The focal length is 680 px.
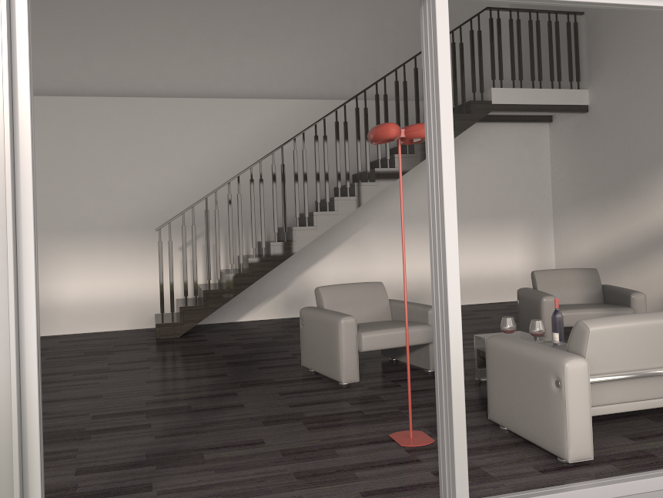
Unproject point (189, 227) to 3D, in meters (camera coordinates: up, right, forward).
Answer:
(0.28, -1.87, 9.03)

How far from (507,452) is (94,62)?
8.23 meters

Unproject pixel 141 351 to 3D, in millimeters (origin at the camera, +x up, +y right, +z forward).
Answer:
(-1064, -1990, 7230)

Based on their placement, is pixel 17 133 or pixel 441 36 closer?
pixel 17 133

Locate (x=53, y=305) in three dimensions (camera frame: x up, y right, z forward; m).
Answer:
(-0.70, -3.48, 8.62)

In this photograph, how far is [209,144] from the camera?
9.06 metres

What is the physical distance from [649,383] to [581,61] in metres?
7.02

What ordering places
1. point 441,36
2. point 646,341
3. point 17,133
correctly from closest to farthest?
point 17,133 < point 441,36 < point 646,341

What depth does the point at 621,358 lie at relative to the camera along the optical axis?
3.52 meters

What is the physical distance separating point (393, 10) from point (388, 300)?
20.7 feet

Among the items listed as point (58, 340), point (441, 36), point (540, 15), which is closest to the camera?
point (441, 36)

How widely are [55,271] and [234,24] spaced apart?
4423 millimetres

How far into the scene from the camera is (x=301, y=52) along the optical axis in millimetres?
10379

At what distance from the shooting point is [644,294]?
608cm

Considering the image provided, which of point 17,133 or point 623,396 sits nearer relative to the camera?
point 17,133

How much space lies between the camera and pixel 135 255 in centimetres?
886

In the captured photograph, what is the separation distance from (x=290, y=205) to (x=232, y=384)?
4.20 m

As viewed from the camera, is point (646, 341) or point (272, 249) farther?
point (272, 249)

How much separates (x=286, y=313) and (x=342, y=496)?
6.26m

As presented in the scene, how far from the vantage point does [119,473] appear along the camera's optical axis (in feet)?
11.8

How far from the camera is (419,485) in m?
3.27

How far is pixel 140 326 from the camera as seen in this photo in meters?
8.90

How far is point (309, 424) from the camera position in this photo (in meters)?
4.34
